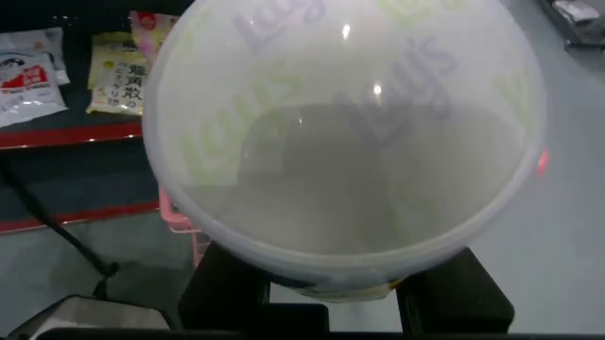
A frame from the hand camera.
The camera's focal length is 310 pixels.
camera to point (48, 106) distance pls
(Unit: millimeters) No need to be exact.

approximately 707 mm

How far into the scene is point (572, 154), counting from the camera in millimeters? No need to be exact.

approximately 1758 mm

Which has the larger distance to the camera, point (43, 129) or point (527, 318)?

point (527, 318)

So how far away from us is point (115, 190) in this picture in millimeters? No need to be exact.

approximately 1045 mm

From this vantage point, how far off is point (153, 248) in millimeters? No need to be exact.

approximately 1079 mm

